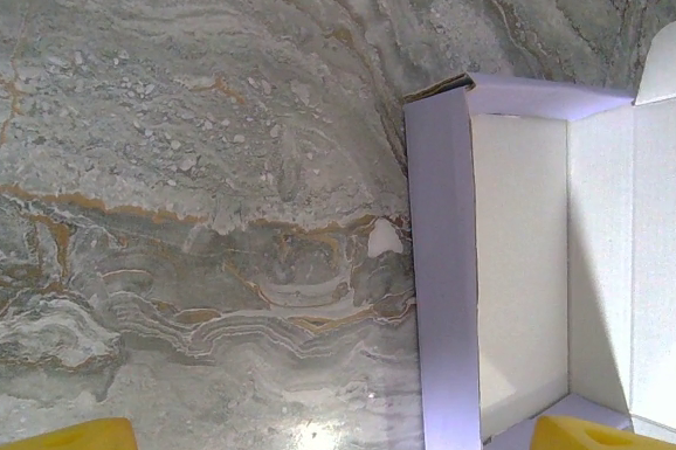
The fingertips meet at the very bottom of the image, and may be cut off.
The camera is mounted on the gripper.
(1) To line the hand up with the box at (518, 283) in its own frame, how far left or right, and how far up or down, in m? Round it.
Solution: 0.11 meters to the right and 0.05 meters down.
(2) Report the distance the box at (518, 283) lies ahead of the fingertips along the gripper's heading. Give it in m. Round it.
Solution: Roughly 0.18 meters.
